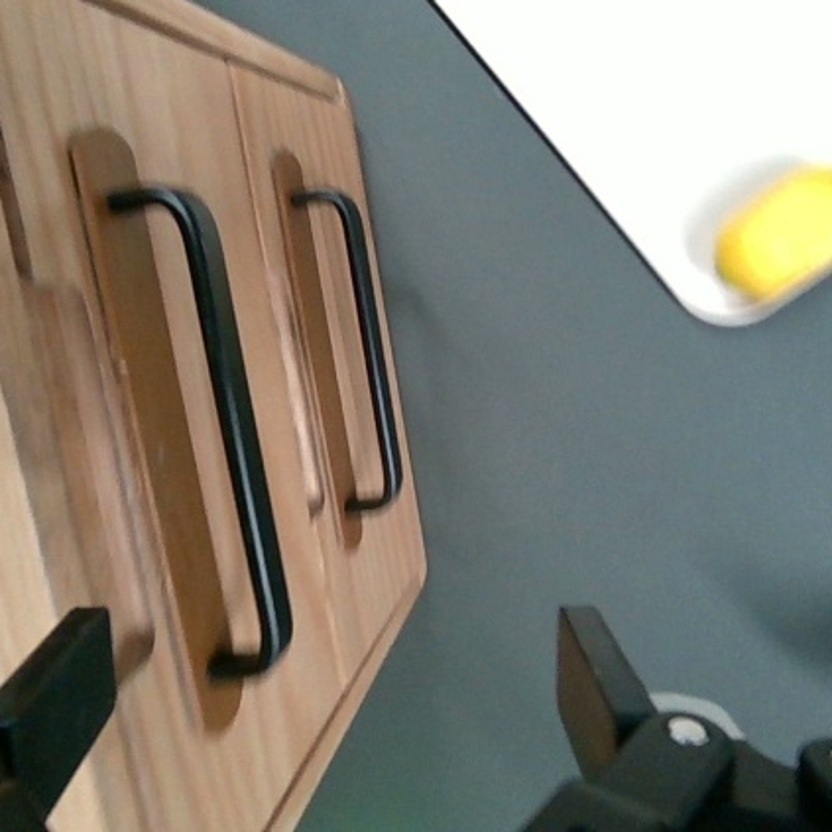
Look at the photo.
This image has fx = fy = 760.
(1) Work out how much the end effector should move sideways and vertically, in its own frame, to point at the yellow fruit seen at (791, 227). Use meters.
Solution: Shift 0.222m to the right and 0.091m up.
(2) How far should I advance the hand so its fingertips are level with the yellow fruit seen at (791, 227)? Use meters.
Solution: Looks like 0.247m.
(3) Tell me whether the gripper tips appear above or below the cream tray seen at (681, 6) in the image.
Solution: In the image, the gripper tips are below the cream tray seen at (681, 6).
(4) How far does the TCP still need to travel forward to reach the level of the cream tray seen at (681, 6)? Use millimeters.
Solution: 297mm forward.
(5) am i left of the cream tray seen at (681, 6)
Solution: yes
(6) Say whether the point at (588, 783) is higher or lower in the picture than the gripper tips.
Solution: In the picture, the point at (588, 783) appears lower than the gripper tips.
